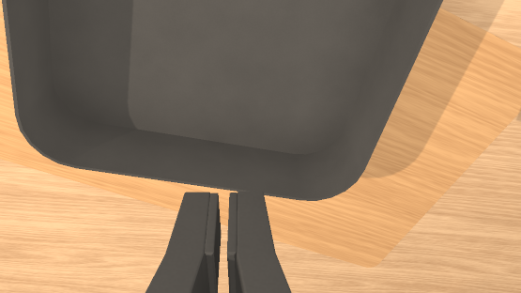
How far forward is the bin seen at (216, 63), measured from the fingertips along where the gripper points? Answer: The bin is 0.176 meters ahead.
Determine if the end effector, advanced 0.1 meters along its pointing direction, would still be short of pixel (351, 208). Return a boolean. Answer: true
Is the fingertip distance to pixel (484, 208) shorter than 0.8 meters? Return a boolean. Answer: true
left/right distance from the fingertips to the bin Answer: 0.014 meters left or so.
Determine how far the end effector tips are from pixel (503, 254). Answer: 0.401 meters.
